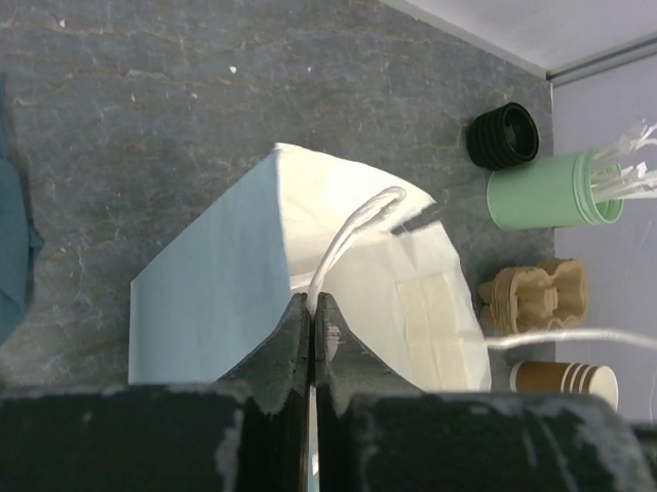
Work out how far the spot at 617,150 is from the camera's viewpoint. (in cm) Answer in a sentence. The spot at 617,150 appears at a camera distance of 54.9 cm.
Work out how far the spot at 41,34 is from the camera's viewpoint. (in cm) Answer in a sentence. The spot at 41,34 appears at a camera distance of 36.6 cm.
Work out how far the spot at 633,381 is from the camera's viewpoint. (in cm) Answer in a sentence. The spot at 633,381 appears at a camera distance of 74.8 cm.
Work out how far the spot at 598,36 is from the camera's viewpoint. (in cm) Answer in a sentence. The spot at 598,36 appears at a camera distance of 73.7 cm.
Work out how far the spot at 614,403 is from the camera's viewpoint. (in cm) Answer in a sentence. The spot at 614,403 appears at a camera distance of 65.6 cm.
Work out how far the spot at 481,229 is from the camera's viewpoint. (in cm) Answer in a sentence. The spot at 481,229 appears at a camera distance of 69.9 cm.
